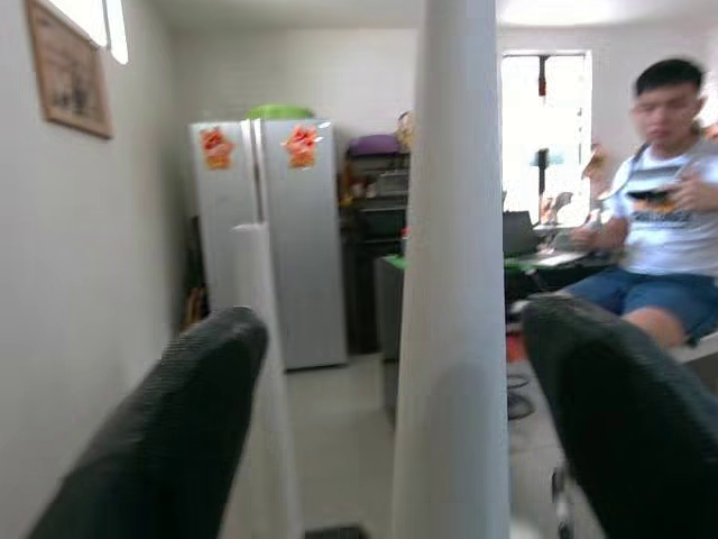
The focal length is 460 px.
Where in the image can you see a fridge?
(275,236)

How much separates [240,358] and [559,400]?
2.36 inches

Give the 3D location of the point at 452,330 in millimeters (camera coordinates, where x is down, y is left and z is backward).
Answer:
(13, -19, -94)

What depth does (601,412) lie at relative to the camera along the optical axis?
7.3 cm

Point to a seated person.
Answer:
(666, 225)

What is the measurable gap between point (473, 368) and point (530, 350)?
0.02 metres

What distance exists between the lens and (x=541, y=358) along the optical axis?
0.307ft

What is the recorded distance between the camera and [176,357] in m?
0.07

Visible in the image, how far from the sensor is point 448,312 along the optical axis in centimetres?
9.5

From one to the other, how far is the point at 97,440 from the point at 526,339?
0.276 feet

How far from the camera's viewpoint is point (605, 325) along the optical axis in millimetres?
82

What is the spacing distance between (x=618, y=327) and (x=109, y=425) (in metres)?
0.08

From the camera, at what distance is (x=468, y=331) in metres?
0.09

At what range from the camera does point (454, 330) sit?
3.70 inches

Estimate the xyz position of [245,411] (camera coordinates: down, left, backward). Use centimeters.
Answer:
(2.6, 2.1, -8.3)

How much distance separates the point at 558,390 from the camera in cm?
8.6

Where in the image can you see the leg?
[448, 281]
